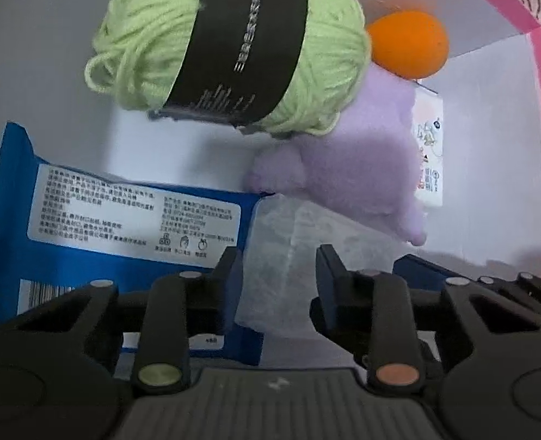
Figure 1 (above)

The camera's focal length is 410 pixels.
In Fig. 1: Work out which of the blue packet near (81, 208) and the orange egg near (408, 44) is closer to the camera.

the blue packet

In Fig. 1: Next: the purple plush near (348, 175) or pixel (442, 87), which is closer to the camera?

the purple plush near (348, 175)

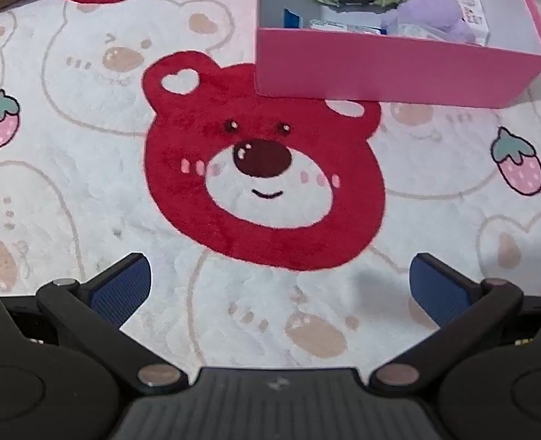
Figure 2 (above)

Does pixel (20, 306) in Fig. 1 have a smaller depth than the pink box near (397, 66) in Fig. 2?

yep

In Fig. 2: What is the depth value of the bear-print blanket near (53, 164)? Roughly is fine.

about 36 cm

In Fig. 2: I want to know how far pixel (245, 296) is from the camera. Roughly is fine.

about 33 cm

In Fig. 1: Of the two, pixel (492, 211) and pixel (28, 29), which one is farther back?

pixel (492, 211)

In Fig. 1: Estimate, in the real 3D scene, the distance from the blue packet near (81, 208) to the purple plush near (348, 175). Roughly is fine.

about 12 cm

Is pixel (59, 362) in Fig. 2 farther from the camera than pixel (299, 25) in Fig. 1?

nope

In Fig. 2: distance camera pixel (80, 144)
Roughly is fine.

about 37 cm

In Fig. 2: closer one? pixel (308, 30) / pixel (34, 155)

pixel (308, 30)

